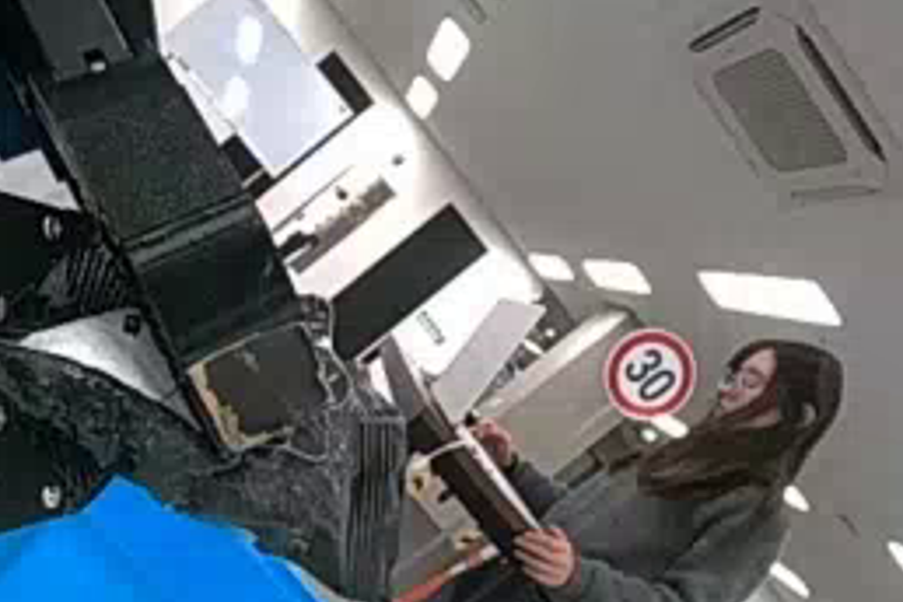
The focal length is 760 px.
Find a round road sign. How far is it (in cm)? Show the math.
Position in the image: (649, 372)
Edges: (607, 374), (694, 374)
Apparent span = 694 - 607 = 87 px
Physical span ≈ 42.0 cm
Depth = focal length · physical span / apparent span = 760 · 42.0 / 87 = 366.9 cm
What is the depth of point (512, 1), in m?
4.405
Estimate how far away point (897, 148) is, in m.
2.704
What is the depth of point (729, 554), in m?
1.344
